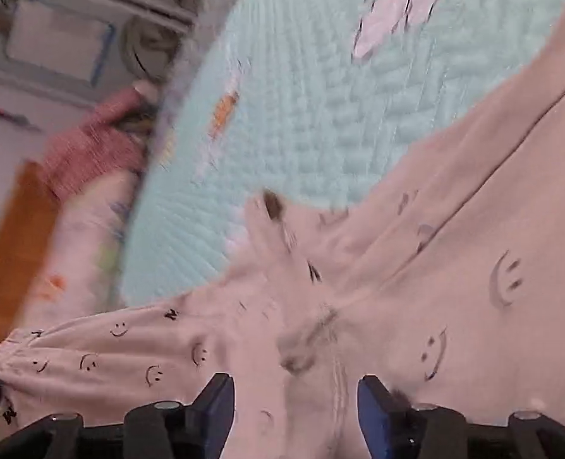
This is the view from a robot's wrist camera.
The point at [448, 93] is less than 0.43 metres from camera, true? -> yep
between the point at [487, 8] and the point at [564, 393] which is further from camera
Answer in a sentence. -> Of the point at [487, 8] and the point at [564, 393], the one farther from the camera is the point at [487, 8].
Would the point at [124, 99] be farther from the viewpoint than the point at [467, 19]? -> yep
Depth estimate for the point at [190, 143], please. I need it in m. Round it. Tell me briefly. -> The point at [190, 143] sits 0.75 metres from the camera.
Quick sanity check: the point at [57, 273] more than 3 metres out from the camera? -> nope
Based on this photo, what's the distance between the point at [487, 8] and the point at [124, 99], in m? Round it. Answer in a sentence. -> The vector from the point at [487, 8] to the point at [124, 99] has a length of 1.60 metres.
